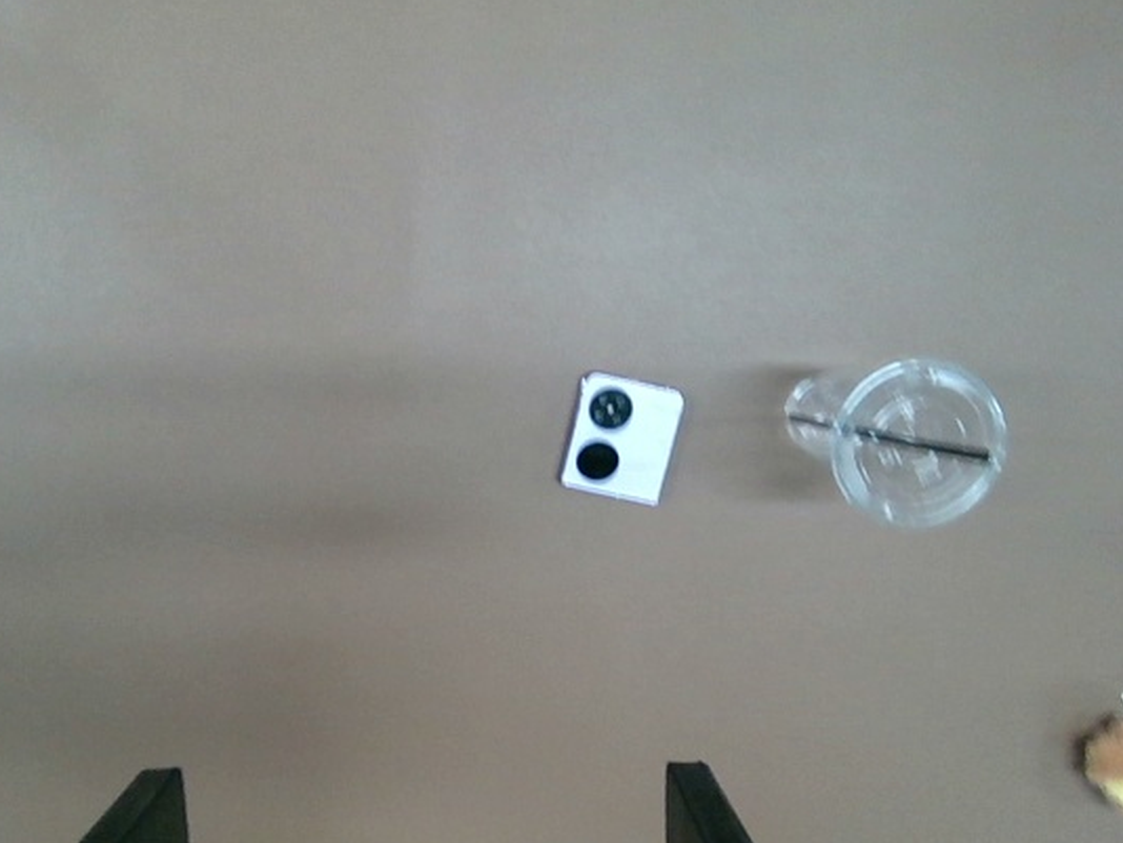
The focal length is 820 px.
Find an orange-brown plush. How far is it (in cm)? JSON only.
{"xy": [1113, 783], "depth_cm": 63.1}
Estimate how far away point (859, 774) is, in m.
0.669
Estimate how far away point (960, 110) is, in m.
0.558
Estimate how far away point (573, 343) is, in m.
0.605
